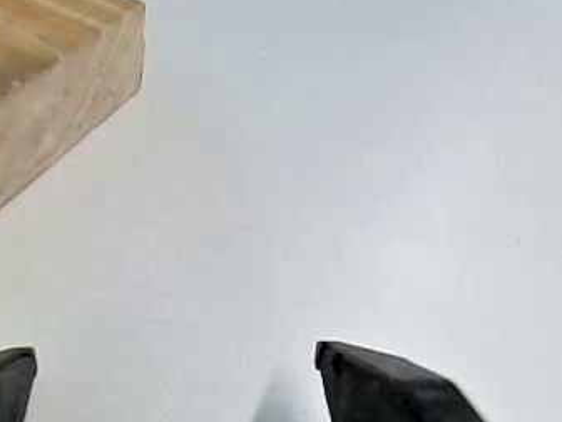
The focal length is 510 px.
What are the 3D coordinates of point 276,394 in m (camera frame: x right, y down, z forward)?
(0.000, 0.042, 0.115)

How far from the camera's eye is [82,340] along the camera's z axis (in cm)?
10.8

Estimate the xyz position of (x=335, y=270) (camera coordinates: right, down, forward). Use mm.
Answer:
(15, 17, 148)

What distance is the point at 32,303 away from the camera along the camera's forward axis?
0.111 meters

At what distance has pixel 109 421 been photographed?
0.097m

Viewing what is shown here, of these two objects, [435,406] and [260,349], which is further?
[260,349]

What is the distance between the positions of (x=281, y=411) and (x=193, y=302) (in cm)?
3.5

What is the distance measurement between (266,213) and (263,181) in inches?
0.56

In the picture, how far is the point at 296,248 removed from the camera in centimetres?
15.0

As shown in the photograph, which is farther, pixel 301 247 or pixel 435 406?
pixel 301 247

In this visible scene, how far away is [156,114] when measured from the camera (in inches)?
6.98

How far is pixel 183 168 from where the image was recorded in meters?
0.162

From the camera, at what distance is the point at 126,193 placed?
14.7cm

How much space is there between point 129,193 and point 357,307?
73 mm

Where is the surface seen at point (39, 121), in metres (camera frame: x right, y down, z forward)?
(-0.066, -0.025, 0.137)

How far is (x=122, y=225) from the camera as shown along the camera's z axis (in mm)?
138

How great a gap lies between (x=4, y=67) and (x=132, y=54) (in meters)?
0.053

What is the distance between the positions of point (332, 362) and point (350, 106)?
5.37 inches

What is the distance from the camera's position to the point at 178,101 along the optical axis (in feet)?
0.608

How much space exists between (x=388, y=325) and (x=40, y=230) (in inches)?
3.80
